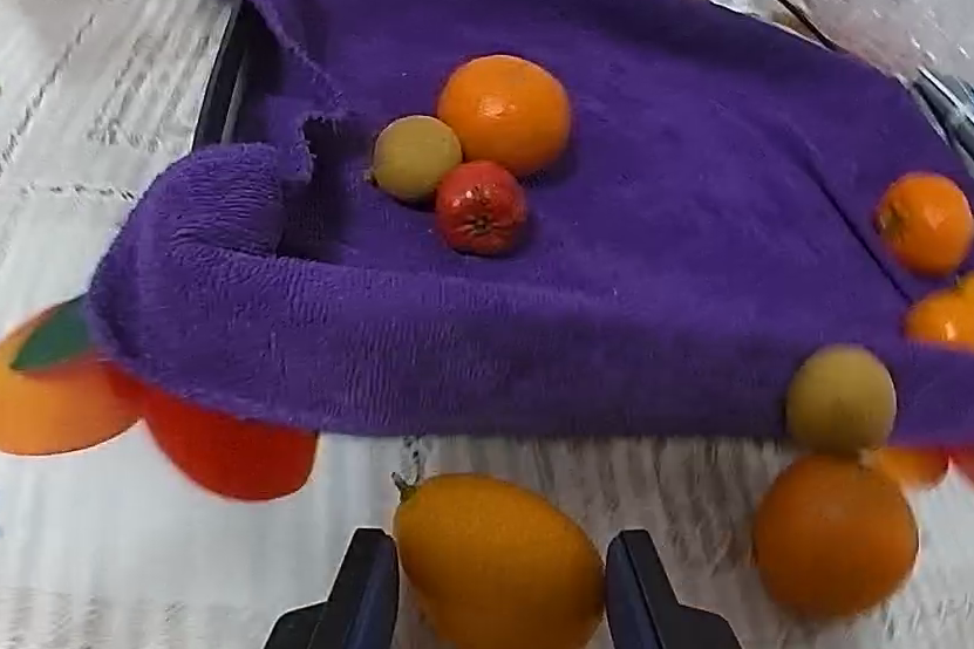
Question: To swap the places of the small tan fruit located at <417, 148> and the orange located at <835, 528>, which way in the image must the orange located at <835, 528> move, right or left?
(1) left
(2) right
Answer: 1

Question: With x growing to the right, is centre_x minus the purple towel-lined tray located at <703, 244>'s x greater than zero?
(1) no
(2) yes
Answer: 1

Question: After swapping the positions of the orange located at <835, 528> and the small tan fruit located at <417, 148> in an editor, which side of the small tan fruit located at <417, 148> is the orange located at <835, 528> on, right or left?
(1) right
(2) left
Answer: 2

